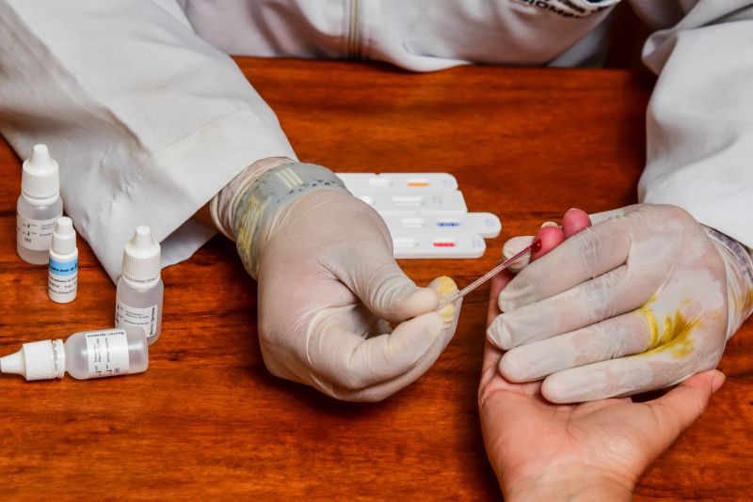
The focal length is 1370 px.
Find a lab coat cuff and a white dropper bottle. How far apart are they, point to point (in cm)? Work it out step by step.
Lab coat cuff: pixel (184, 187), depth: about 80.2 cm
White dropper bottle: pixel (38, 206), depth: about 79.3 cm
Gap in the image plane: about 8.5 cm
Depth gap = 80.2 - 79.3 = 0.9 cm
Total distance = sqrt(gap in the image plane^2 + depth gap^2) = sqrt(8.5^2 + 0.9^2) = 8.5 cm
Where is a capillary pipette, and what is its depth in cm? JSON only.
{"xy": [491, 273], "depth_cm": 75.7}
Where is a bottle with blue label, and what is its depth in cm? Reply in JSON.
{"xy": [63, 262], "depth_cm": 77.0}
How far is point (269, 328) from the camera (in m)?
0.730
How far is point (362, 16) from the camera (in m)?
0.973
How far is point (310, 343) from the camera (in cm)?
71.3
